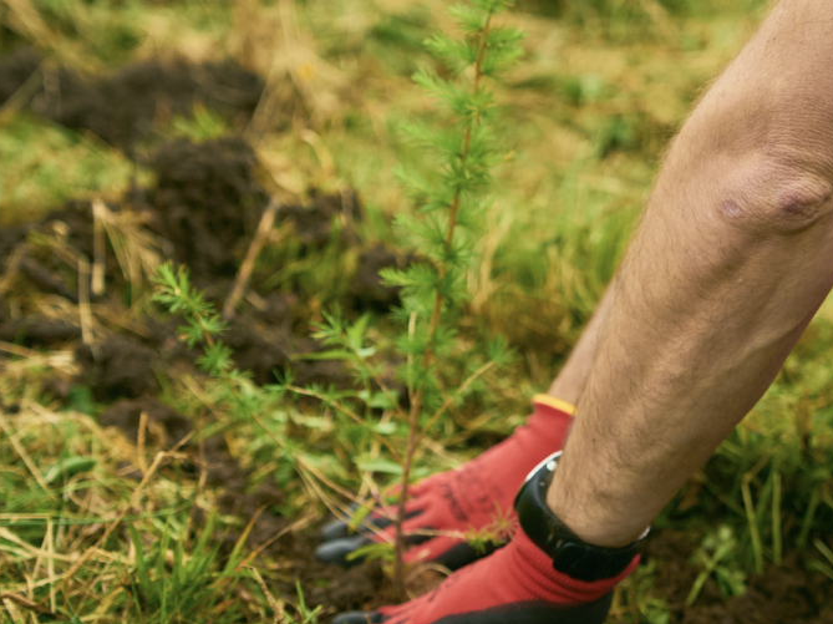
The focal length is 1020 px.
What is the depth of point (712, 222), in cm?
49.3
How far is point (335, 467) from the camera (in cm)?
77.4
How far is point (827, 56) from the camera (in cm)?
46.3
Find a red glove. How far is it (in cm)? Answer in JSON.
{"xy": [482, 613], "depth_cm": 60.9}
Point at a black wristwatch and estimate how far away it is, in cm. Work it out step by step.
Pixel: (563, 536)
Endpoints: (522, 490), (614, 576)
Span in the image = √((614 − 522)² + (576 − 490)²) = 126 px
Actual span ≈ 7.2 cm
Distance from the camera = focal length × actual span ÷ span in the image = 1020 × 7.2 ÷ 126 = 58.3 cm
